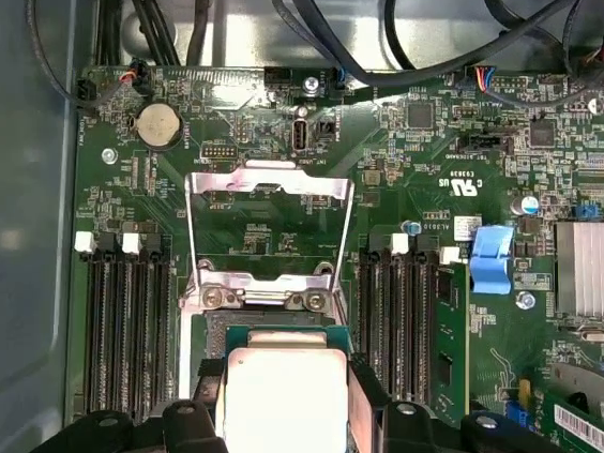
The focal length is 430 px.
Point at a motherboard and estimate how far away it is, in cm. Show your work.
Position in the image: (286, 196)
Endpoints: (73, 244), (599, 265)
Apparent span = √((599 − 73)² + (265 − 244)²) = 526 px
Real span ≈ 22.8 cm
Distance = focal length × real span ÷ apparent span = 430 × 22.8 ÷ 526 = 18.6 cm
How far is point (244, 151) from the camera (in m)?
0.200
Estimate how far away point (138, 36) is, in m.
0.219
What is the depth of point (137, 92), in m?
0.202
